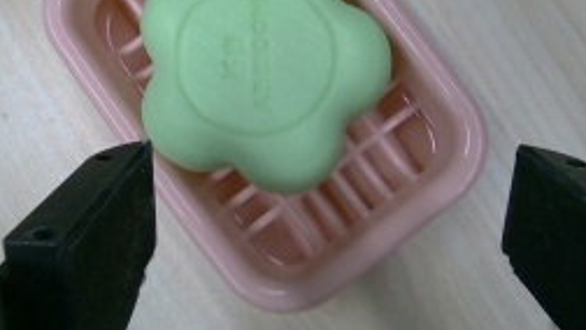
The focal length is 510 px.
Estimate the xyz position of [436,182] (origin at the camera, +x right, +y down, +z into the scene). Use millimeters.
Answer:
(39, 5, 139)

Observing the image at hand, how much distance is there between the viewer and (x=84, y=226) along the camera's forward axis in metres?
0.068

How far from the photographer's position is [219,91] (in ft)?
0.388

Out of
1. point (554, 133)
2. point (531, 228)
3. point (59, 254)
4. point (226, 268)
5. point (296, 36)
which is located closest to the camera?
point (59, 254)

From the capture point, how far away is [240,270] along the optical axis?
138 millimetres

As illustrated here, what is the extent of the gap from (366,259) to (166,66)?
0.239 ft

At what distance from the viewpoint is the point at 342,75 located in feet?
0.390

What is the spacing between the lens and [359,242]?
0.140 m

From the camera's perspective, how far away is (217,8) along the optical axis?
118 mm

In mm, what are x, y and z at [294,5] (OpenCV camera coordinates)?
(0, -38, 118)

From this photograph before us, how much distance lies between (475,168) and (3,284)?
114 mm

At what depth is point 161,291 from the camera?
0.172 m

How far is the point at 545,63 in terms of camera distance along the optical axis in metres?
0.168

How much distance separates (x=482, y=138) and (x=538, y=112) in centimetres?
4.5

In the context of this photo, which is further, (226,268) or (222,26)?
(226,268)

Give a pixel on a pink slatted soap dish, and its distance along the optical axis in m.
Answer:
(440, 117), 0.142 m

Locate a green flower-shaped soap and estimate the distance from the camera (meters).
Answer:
[263,66], 0.118 meters

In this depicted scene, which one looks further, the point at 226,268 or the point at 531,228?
the point at 226,268
